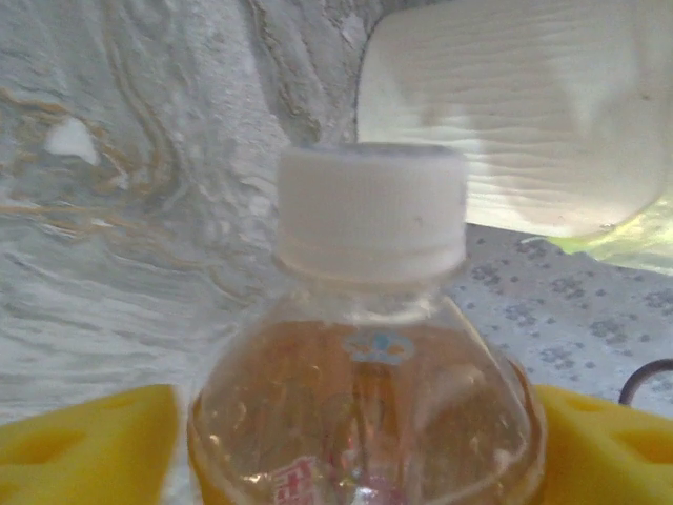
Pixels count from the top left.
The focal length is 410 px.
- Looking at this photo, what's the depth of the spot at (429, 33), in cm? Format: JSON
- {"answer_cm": 37}
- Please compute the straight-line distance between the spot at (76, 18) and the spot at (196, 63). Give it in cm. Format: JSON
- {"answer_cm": 7}
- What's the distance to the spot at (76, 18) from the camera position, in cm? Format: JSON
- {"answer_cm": 17}
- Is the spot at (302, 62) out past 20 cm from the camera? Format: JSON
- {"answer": true}
